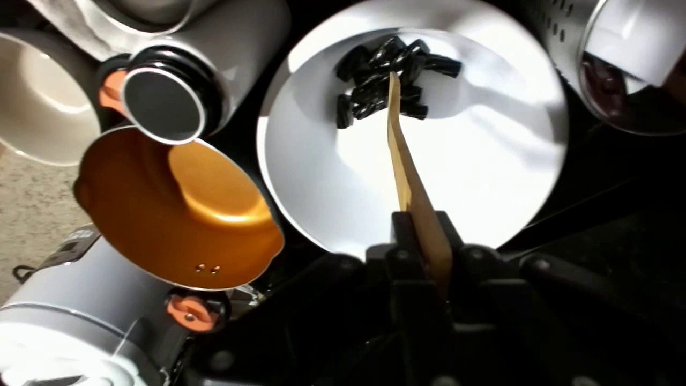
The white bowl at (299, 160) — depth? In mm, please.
It's 429 millimeters away.
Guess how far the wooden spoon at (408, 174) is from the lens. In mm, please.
Its depth is about 181 millimeters.
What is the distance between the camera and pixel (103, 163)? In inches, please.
About 17.4 inches.
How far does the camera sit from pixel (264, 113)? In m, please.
I'd say 0.350 meters.
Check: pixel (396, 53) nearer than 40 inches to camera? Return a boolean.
True
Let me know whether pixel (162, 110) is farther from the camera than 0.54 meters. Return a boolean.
False
